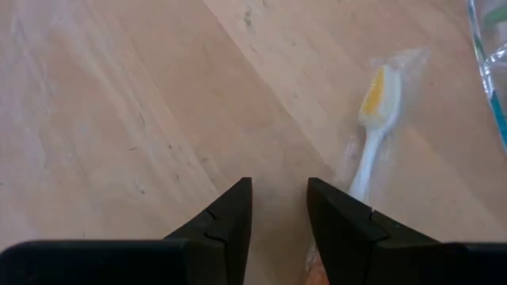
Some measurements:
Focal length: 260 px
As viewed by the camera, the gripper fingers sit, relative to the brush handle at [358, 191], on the left.
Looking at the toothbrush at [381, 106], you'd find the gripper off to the left in this shot.
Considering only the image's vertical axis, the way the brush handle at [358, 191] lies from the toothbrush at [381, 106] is down.
